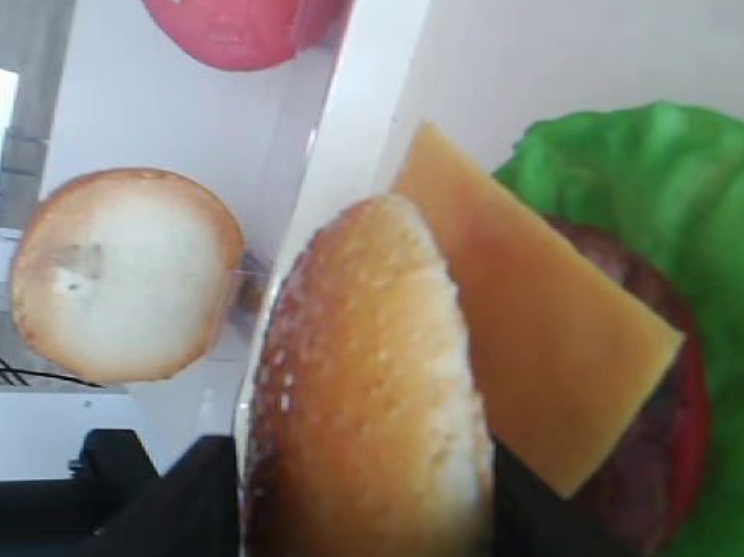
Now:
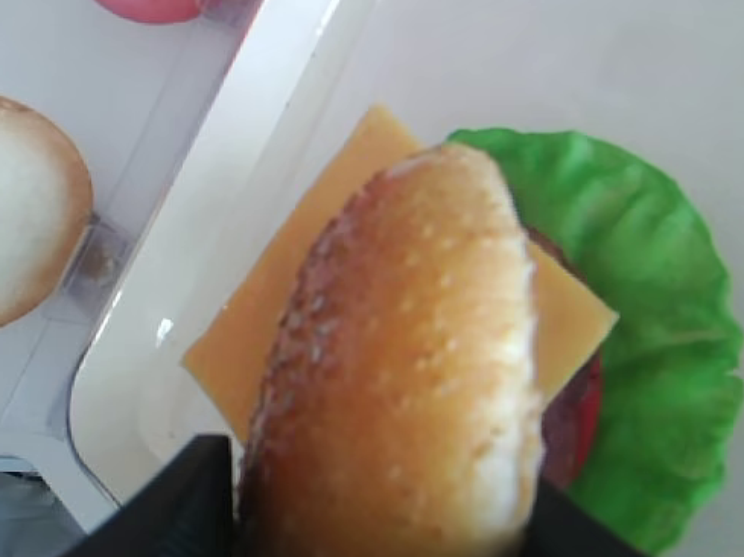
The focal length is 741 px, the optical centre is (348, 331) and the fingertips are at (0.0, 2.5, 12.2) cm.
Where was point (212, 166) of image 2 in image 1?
[328, 195]
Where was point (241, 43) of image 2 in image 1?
[335, 69]
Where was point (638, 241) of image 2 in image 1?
out of view
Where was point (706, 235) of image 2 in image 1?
out of view
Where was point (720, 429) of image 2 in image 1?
out of view
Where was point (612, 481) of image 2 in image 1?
[734, 524]
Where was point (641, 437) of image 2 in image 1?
out of view
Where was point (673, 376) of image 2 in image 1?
out of view
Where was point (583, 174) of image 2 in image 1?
[673, 151]
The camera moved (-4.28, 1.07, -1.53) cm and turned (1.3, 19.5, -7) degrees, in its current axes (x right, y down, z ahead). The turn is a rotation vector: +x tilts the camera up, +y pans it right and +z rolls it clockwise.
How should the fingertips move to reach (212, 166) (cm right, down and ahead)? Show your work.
In image 1: (328, 195)
Lens distortion: small
Without the rotation = (328, 195) rotated by (-1.3, -19.5, 7) degrees = (82, 186)
Parallax in x = 82 − 212 = -130 px
Pixels from centre = 82 − 348 = -266 px
Depth = (focal length × move right − pixels from centre × move ahead) / parallax = (741 × (-4.28) − (-266) × (-1.53)) / (-130) = (-3171.48 − 406.98) / (-130) = -3578.46 / (-130) = 27.5 cm
Right of the camera = (x − centre x) × depth / focal length = (212 − 348) × 27.5 / 741 = -5.0 cm
Down from the camera = (y − centre y) × depth / focal length = (166 − 331) × 27.5 / 741 = -6.1 cm
Offset = (right, down, depth) − fingertips = (-5.0, -6.1, 27.5) − (0.0, 2.5, 12.2) = (-5.0, -8.6, 15.3) cm
Is that point where the fingertips would close? no
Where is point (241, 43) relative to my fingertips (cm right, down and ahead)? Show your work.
In image 1: (335, 69)
Lens distortion: small
Without the rotation = (335, 69) rotated by (-1.3, -19.5, 7) degrees = (107, 57)
Parallax in x = 107 − 241 = -134 px
Pixels from centre = 107 − 348 = -241 px
Depth = (focal length × move right − pixels from centre × move ahead) / parallax = (741 × (-4.28) − (-241) × (-1.53)) / (-134) = (-3171.48 − 368.73) / (-134) = -3540.21 / (-134) = 26.4 cm
Right of the camera = (x − centre x) × depth / focal length = (241 − 348) × 26.4 / 741 = -3.8 cm
Down from the camera = (y − centre y) × depth / focal length = (43 − 331) × 26.4 / 741 = -10.3 cm
Offset = (right, down, depth) − fingertips = (-3.8, -10.3, 26.4) − (0.0, 2.5, 12.2) = (-3.8, -12.8, 14.2) cm
Is that point where the fingertips would close? no
